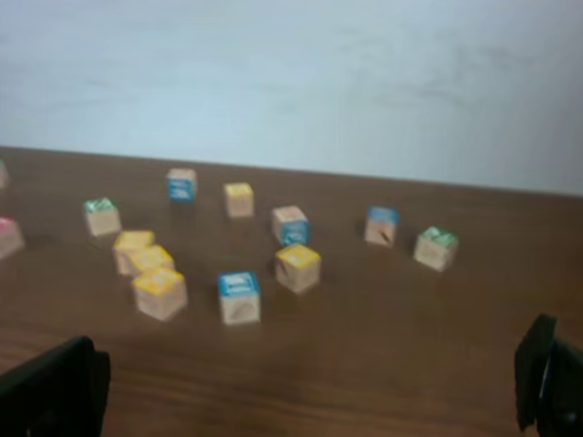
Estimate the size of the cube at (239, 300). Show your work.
Real span ≈ 4.3 cm
Opposite edges: (238, 272), (241, 323)
Span in the image = √((241 - 238)² + (323 - 272)²) = 51 px
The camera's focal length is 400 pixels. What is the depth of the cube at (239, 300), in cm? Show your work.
Distance = focal length · real span / span in the image = 400 · 4.3 / 51 = 33.7 cm
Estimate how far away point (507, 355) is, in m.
0.32
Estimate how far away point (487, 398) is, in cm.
28.0
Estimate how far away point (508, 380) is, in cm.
29.4
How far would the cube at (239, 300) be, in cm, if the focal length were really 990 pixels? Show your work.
Distance = focal length · real span / span in the image = 990 · 4.3 / 51 = 83.5 cm
